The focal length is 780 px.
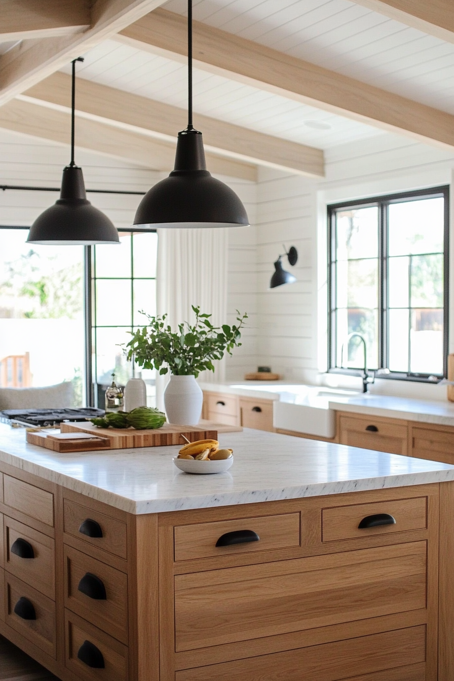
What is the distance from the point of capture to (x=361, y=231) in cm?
592

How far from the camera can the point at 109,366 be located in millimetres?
6504

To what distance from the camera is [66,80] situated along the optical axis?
517 centimetres

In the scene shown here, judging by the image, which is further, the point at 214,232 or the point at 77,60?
the point at 214,232

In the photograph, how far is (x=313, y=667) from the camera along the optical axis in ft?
8.12

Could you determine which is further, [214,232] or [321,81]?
[214,232]

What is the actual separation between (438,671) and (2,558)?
1.79 meters

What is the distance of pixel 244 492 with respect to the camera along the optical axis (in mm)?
2359

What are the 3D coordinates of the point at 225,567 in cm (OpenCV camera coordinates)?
(0, 68, 235)

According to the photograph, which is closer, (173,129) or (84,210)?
(84,210)

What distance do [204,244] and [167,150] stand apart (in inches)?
32.8

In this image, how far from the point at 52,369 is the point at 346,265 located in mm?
2973

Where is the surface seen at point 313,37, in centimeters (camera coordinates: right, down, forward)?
(44, -154, 397)

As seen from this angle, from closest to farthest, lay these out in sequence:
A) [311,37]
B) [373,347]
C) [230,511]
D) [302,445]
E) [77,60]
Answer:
[230,511]
[302,445]
[311,37]
[77,60]
[373,347]

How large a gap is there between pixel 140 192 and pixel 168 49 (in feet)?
8.98

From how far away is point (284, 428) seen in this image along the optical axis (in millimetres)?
5363

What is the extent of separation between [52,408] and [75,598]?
2179mm

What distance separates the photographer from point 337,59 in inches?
166

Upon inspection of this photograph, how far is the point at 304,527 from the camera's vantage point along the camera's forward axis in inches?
97.6

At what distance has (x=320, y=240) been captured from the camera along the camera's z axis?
621 cm

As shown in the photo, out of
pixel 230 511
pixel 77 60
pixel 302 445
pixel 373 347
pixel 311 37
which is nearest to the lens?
pixel 230 511

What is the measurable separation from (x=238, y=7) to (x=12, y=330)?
431 centimetres

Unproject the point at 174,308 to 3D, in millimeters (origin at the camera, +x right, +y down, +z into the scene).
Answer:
(-442, -264, 6527)
